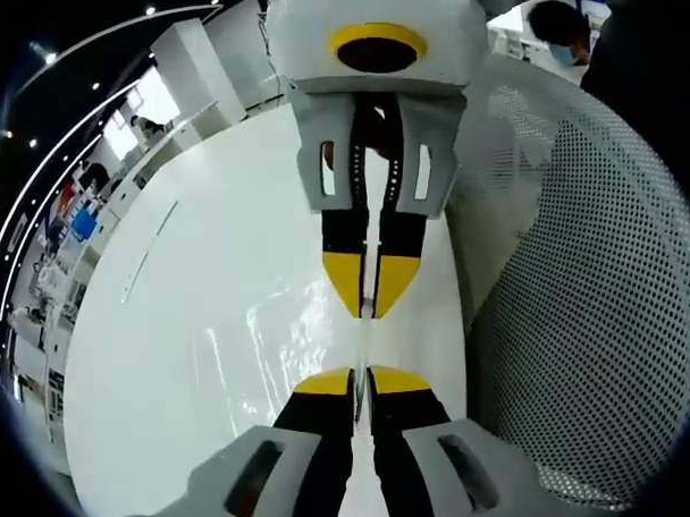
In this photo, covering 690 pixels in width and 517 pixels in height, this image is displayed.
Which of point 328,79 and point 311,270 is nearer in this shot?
point 328,79

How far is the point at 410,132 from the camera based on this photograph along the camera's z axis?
9.8cm

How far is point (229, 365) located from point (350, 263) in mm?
177

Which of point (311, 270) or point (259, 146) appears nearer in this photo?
point (311, 270)

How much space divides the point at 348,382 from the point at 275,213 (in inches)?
10.72

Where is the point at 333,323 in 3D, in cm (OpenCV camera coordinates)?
(-1.1, 5.6, 20.4)

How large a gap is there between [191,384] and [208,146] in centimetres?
80.6

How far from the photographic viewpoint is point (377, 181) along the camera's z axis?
295mm

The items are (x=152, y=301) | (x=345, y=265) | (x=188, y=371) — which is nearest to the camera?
(x=345, y=265)

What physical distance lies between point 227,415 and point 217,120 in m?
4.601

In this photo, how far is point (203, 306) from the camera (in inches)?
10.27

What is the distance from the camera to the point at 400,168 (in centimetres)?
10.9

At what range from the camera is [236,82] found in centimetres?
349.7

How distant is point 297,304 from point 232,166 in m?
0.422

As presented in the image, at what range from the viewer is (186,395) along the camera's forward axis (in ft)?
0.643

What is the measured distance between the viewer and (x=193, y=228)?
37.8 centimetres

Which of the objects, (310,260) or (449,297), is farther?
(310,260)

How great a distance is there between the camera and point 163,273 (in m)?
0.334

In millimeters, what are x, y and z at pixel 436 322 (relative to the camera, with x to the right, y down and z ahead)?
(72, 51, 178)

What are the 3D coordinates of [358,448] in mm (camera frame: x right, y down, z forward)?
(8, 141, 137)

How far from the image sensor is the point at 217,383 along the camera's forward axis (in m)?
0.197

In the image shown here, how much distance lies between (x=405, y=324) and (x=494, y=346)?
0.254ft

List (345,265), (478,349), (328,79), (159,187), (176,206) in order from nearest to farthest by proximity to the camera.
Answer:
(328,79), (345,265), (478,349), (176,206), (159,187)
